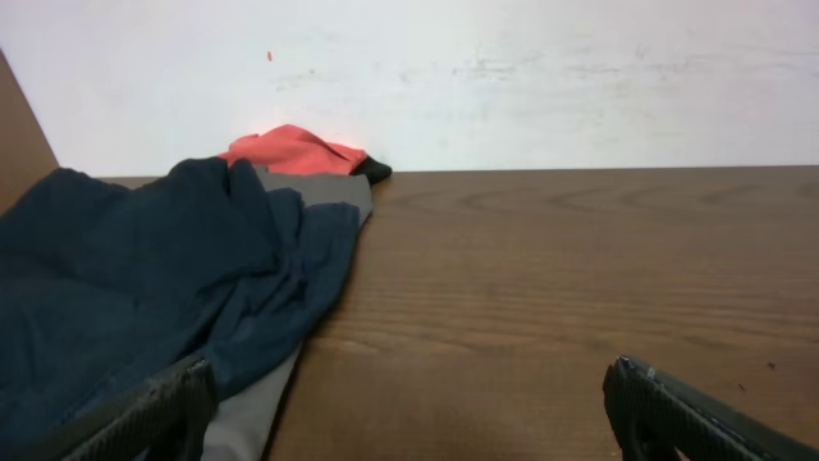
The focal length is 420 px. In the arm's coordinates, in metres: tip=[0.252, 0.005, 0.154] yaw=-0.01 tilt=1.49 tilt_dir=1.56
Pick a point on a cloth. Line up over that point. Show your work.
Cloth: at (237, 433)
Going straight down, the gripper lands: below the image
Error right in the image ≈ -0.101 m
Error up in the image ≈ 0.078 m
Image right, in the arm's axes = (cos(yaw), sin(yaw)) = (cos(-0.01), sin(-0.01)) = (1.000, -0.010)
Image up, in the arm's axes = (-sin(yaw), cos(yaw)) = (0.010, 1.000)
Move = error right × image right + error up × image up = -0.101 × (1.000, -0.010) + 0.078 × (0.010, 1.000) = (-0.100, 0.079) m
Target = tip + move = (0.252, 0.005) + (-0.100, 0.079) = (0.152, 0.084) m
Length of the move = √((-0.100)² + 0.079²) = 0.127 m
Lined up to begin with (within 0.02 m)? 0.127 ≥ 0.02, so no
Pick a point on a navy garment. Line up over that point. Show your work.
Navy garment: at (174, 269)
Going straight down, the gripper lands: below the image
Error right in the image ≈ -0.192 m
Error up in the image ≈ 0.202 m
Image right, in the arm's axes = (cos(yaw), sin(yaw)) = (cos(-0.01), sin(-0.01)) = (1.000, -0.010)
Image up, in the arm's axes = (-sin(yaw), cos(yaw)) = (0.010, 1.000)
Move = error right × image right + error up × image up = -0.192 × (1.000, -0.010) + 0.202 × (0.010, 1.000) = (-0.190, 0.204) m
Target = tip + move = (0.252, 0.005) + (-0.190, 0.204) = (0.062, 0.209) m
Length of the move = √((-0.190)² + 0.204²) = 0.279 m
Lined up to begin with (within 0.02 m)? 0.279 ≥ 0.02, so no
